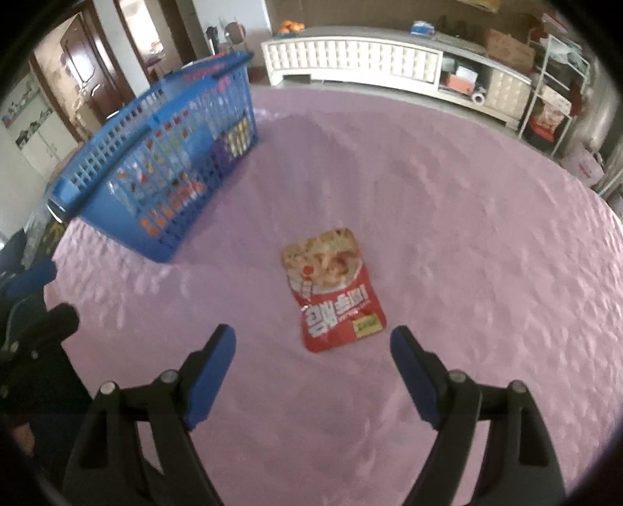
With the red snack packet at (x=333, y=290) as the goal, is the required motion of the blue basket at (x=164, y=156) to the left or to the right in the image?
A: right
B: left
A
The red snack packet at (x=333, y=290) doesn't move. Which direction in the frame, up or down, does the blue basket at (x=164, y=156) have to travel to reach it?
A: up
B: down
B
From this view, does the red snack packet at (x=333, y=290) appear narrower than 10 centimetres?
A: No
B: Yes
B
